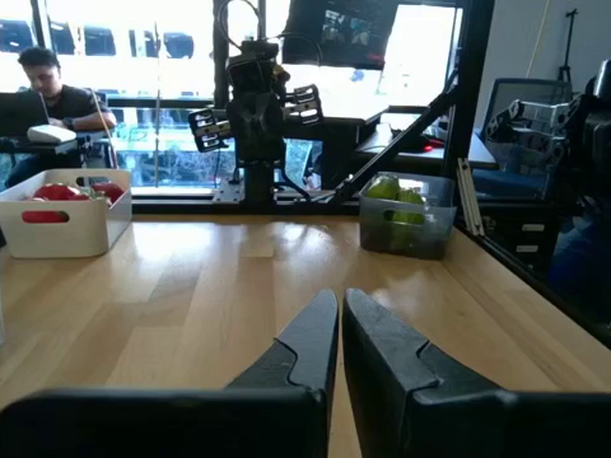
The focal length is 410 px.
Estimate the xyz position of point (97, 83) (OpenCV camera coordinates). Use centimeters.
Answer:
(-166.7, -116.6, 327.5)

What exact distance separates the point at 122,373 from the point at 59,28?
3.657m

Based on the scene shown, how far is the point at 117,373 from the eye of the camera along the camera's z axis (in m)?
0.350

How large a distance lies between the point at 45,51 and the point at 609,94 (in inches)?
108.89

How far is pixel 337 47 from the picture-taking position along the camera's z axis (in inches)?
47.17

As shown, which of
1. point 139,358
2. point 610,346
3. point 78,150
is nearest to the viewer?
point 139,358

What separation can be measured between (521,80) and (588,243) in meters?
2.692

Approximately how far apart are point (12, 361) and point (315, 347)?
0.399 meters

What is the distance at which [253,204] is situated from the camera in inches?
30.26

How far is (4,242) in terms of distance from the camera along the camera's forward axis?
581mm

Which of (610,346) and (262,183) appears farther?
(262,183)

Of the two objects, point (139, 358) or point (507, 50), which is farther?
point (507, 50)

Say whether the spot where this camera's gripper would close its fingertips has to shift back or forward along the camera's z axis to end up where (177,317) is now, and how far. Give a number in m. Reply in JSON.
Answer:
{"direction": "forward", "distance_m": 0.327}

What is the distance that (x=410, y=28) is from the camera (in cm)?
341.1

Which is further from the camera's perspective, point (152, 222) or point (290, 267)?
point (152, 222)

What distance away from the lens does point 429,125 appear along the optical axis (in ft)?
2.470

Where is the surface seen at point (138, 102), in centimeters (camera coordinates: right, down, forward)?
(-136.8, -103.3, 334.9)

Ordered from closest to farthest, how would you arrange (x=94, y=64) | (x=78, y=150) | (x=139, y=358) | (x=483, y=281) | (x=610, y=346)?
(x=139, y=358) < (x=610, y=346) < (x=483, y=281) < (x=78, y=150) < (x=94, y=64)

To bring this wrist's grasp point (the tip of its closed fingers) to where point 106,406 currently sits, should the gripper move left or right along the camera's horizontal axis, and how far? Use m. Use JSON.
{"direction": "left", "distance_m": 0.026}

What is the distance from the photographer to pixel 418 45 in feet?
11.319

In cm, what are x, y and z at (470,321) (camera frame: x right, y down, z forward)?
(18.0, 10.1, 45.0)

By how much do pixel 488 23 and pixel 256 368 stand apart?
784mm

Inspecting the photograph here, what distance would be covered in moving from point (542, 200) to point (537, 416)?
3.112 feet

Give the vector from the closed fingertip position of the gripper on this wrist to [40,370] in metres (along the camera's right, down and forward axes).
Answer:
(-0.237, 0.101, 0.238)

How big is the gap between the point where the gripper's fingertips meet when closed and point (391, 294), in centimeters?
41.0

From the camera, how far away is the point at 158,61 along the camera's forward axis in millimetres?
3263

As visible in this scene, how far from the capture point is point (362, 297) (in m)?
0.096
